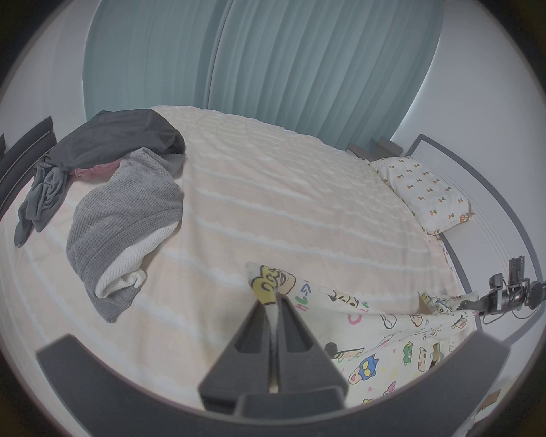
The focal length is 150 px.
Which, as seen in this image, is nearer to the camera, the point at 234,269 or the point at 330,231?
the point at 234,269

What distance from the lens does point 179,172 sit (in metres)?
0.29

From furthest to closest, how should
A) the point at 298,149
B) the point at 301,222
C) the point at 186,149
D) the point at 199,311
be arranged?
the point at 298,149 > the point at 186,149 > the point at 301,222 > the point at 199,311

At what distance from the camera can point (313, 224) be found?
0.986 feet

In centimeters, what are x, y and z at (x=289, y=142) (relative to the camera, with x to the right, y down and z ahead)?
(8.3, -36.9, 66.7)

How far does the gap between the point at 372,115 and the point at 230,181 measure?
4.913 ft

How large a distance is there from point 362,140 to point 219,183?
153.7cm

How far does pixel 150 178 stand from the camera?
18.0 cm

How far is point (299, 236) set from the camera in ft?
0.88

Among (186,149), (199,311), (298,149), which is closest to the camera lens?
(199,311)

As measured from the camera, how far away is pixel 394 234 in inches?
15.29

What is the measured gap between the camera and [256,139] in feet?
1.89

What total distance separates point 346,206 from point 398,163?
0.82m

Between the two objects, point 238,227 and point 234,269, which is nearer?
point 234,269

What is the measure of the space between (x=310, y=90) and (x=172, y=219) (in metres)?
1.30

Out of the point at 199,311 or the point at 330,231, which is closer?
the point at 199,311

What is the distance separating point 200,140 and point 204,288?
47.2 centimetres

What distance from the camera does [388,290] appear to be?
0.23 metres

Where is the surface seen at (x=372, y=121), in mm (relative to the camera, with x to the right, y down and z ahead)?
(938, -911, 1052)

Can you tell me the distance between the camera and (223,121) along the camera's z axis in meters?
0.67

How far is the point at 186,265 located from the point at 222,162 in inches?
11.77

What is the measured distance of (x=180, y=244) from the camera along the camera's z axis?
0.19m

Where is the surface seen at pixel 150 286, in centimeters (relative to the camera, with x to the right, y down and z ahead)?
(-15.1, 8.4, 14.1)
